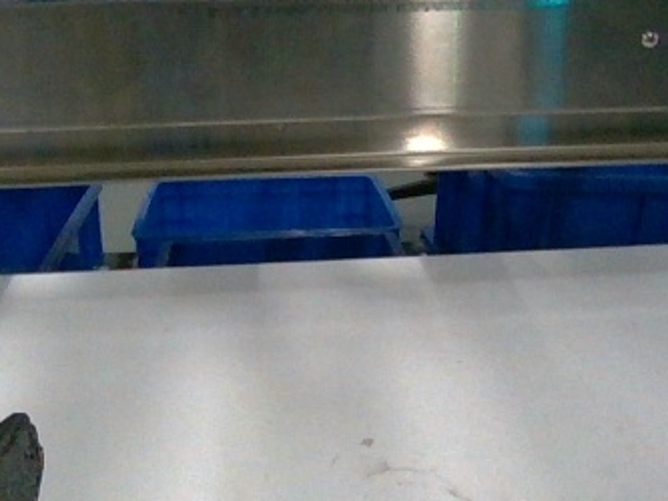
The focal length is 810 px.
depth of the steel rack level located at (253, 85) relative to the spot at pixel (225, 483), how much more
Give it in m. Round it.
=> 0.08 meters
Which sits further from the lens, the spot at pixel (460, 289) or the spot at pixel (199, 199)?
=> the spot at pixel (199, 199)
Say the depth of the spot at pixel (303, 61). Give it in m. Round it.
=> 0.44 meters
Please determine whether the spot at pixel (510, 213) is closer to the camera than the spot at pixel (512, 337). Write 1 for yes and 0 for no.
=> 0
i need the depth for the spot at pixel (313, 381)
Give it in m. Round it.
=> 0.43 meters
